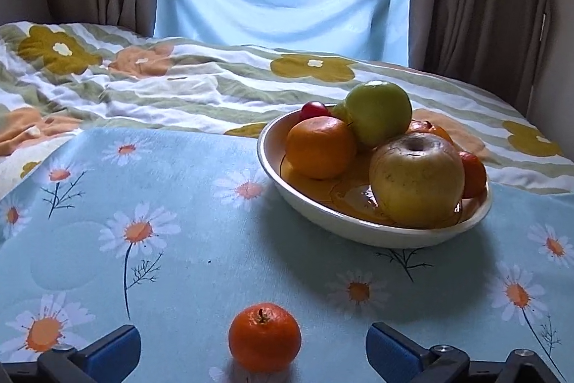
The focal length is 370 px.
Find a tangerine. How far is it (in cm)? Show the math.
Location: (265, 337)
Edges: (228, 338), (301, 338)
Span in pixels = 301 - 228 = 73 px
Actual span ≈ 3.7 cm
Distance from the camera = focal length * actual span / span in pixels = 370 * 3.7 / 73 = 18.8 cm
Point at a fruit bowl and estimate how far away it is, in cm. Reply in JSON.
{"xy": [374, 232], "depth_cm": 22.5}
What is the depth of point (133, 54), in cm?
116.1
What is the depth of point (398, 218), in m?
0.245
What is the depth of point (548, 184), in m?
0.620
